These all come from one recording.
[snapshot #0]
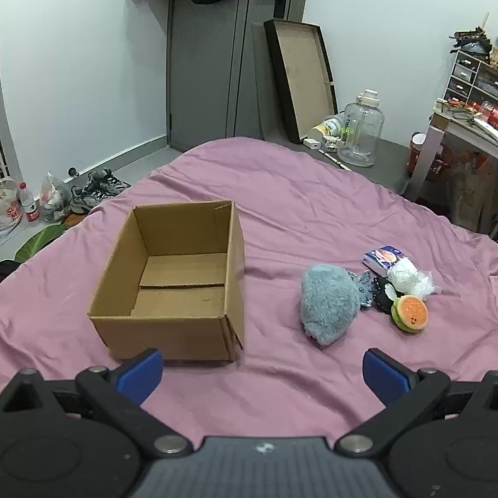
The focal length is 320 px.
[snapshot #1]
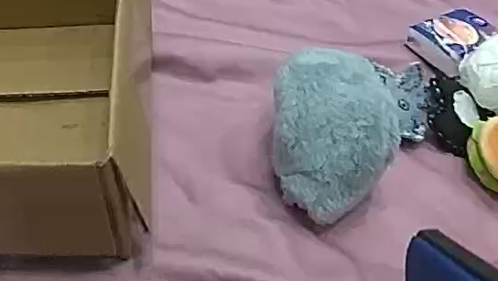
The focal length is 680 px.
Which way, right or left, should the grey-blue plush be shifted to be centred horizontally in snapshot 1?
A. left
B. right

A

